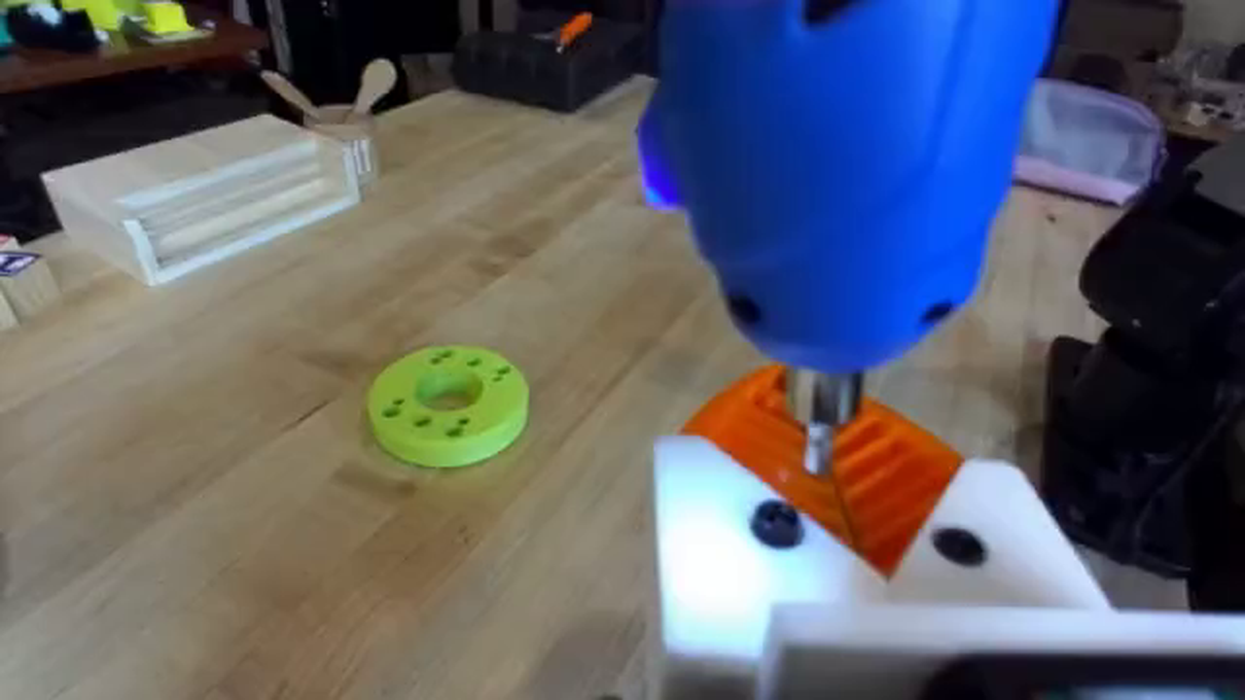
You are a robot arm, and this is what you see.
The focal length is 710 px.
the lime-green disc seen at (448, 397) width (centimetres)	8.8
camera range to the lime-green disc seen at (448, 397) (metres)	0.425
